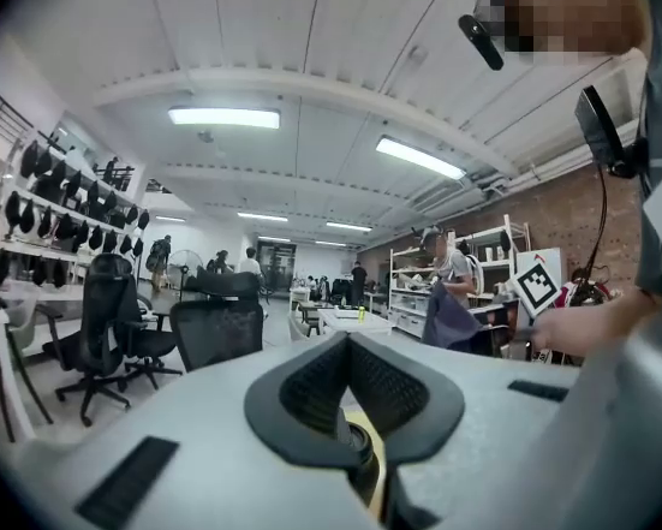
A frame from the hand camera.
Quick one: depth of pixel (227, 210), in m?
about 4.42 m

Camera-to-pixel (308, 153) range, in m?
about 2.37 m

Depth of pixel (369, 188) from the viewer, in m?
about 3.26 m

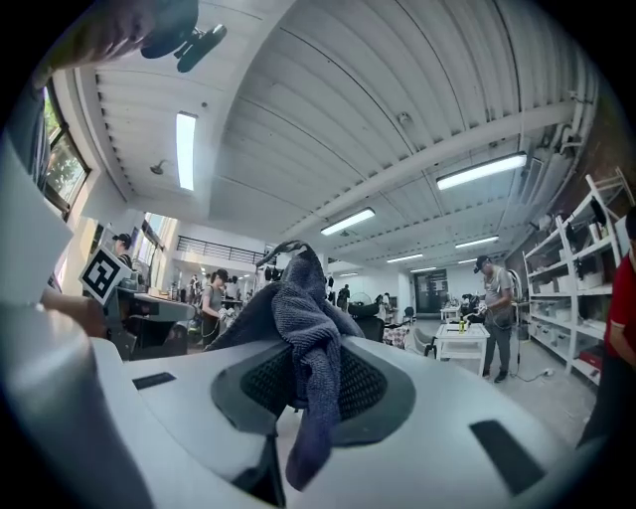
Quick one: depth of pixel (426, 159), in m?
about 1.34 m

Camera-to-pixel (299, 184) range, in m?
about 2.19 m

Depth of pixel (290, 130) from the viewer, in m?
about 1.33 m

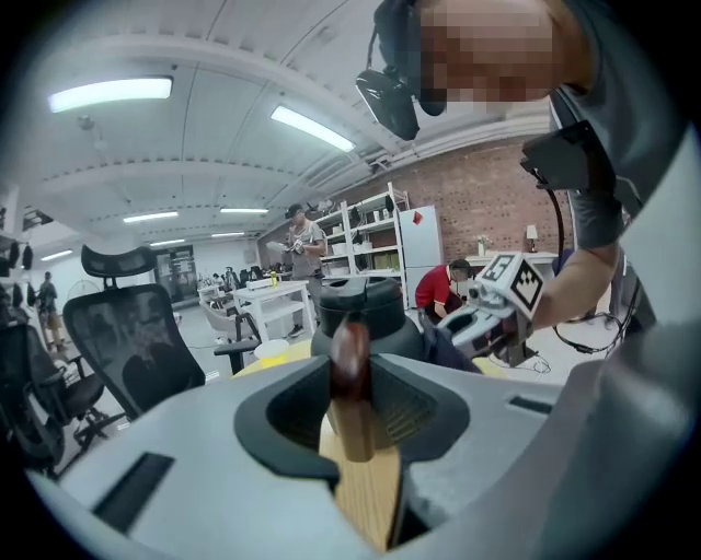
Quick one: depth of pixel (198, 214), in m?
about 3.54 m

Camera-to-pixel (310, 191) range, in m?
about 3.97 m

Depth of pixel (403, 394) from the viewer, in m?
about 0.07 m

